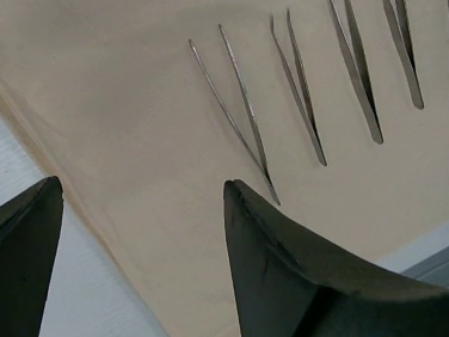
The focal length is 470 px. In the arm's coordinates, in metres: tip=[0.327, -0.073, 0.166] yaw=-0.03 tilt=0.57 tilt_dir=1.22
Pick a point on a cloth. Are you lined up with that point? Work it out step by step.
Cloth: pixel (71, 22)
Spot straight below the gripper: (107, 78)
Offset right in the picture ≈ -0.020 m
Offset up in the picture ≈ 0.034 m
Picture right, in the arm's axes = (cos(yaw), sin(yaw)) = (cos(-0.03), sin(-0.03)) = (1.000, -0.030)
Picture up, in the arm's axes = (-sin(yaw), cos(yaw)) = (0.030, 1.000)
Move = offset right · picture right + offset up · picture up = -0.020 · (1.000, -0.030) + 0.034 · (0.030, 1.000) = (-0.019, 0.035) m
Goal = tip + move = (0.327, -0.073) + (-0.019, 0.035) = (0.308, -0.038) m
Distance to move = √((-0.019)² + 0.035²) = 0.040 m
Lined up (within 0.02 m)? 0.040 ≥ 0.02, so no
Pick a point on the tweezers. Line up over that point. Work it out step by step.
Tweezers: pixel (259, 159)
Spot straight below the gripper: (107, 78)
Offset right in the picture ≈ 0.105 m
Offset up in the picture ≈ -0.063 m
Picture right, in the arm's axes = (cos(yaw), sin(yaw)) = (cos(-0.03), sin(-0.03)) = (1.000, -0.030)
Picture up, in the arm's axes = (-sin(yaw), cos(yaw)) = (0.030, 1.000)
Move = offset right · picture right + offset up · picture up = 0.105 · (1.000, -0.030) + (-0.063) · (0.030, 1.000) = (0.103, -0.066) m
Goal = tip + move = (0.327, -0.073) + (0.103, -0.066) = (0.430, -0.139) m
Distance to move = √(0.103² + (-0.066)²) = 0.122 m
Lined up already (within 0.02 m)? 0.122 ≥ 0.02, so no
